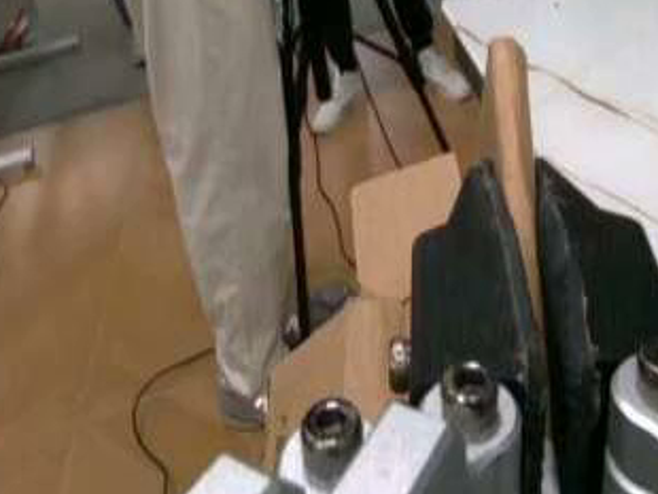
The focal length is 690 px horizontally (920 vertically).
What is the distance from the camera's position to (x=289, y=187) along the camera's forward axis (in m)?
1.271

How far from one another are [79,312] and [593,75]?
5.310 ft

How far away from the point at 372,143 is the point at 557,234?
6.988 ft

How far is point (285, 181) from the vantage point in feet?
4.140

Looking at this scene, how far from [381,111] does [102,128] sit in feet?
3.482

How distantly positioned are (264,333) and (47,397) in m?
0.614

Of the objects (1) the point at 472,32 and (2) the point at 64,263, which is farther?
(2) the point at 64,263

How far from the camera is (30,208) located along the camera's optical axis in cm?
234.9

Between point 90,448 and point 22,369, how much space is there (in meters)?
0.345

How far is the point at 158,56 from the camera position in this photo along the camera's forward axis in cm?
112.5

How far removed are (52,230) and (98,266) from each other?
0.953 ft

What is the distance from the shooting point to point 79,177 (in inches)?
96.41

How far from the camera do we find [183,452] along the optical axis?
1.459m

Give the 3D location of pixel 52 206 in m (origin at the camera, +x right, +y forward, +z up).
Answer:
(-0.855, 2.336, 0.099)

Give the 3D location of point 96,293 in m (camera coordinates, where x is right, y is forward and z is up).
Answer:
(-0.596, 1.939, -0.089)

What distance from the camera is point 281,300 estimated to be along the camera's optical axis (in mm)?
1347

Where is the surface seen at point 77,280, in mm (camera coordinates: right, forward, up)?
(-662, 1993, -66)

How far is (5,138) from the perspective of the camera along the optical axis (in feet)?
9.236

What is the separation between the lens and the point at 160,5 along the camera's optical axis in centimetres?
107.5
